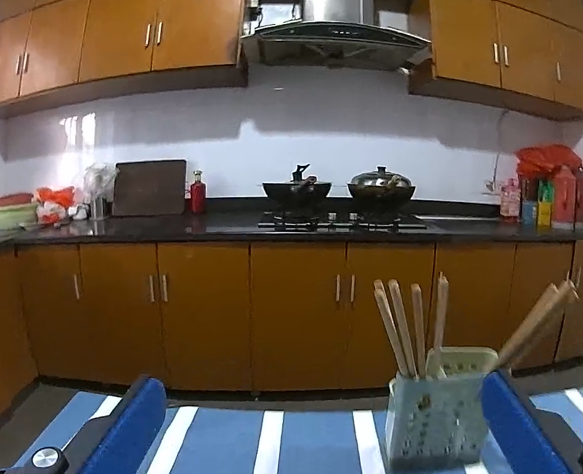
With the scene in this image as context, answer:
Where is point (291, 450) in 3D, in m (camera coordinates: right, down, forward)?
(-0.005, 0.280, 0.447)

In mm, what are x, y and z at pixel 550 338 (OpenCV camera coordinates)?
(1355, 515, 1615)

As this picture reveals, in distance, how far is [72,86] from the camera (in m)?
1.606

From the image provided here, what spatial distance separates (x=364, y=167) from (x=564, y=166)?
117.8 centimetres

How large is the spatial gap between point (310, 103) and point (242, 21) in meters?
0.616

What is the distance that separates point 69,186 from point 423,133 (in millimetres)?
2095

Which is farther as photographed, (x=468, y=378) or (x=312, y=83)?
(x=312, y=83)

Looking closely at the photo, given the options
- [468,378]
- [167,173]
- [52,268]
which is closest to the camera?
[468,378]

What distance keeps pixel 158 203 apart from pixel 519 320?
1961 mm

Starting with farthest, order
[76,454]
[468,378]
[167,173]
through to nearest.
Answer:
[167,173] > [468,378] > [76,454]

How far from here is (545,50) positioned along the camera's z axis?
1.595m

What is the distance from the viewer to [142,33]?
1.553 meters

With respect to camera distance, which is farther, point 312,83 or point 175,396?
point 312,83

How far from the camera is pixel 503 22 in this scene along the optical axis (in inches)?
61.97

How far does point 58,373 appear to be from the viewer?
157.0cm

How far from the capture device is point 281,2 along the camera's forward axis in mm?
1897

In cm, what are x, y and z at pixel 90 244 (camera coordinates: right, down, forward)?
(-87.0, 1.8, 148.1)

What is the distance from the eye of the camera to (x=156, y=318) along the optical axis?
1537 mm

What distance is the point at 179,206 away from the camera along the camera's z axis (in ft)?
6.517

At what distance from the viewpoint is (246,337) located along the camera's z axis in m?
1.563

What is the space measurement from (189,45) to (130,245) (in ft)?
3.075

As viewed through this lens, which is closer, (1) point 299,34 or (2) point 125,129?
(1) point 299,34

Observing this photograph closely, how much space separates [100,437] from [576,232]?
217.7 cm
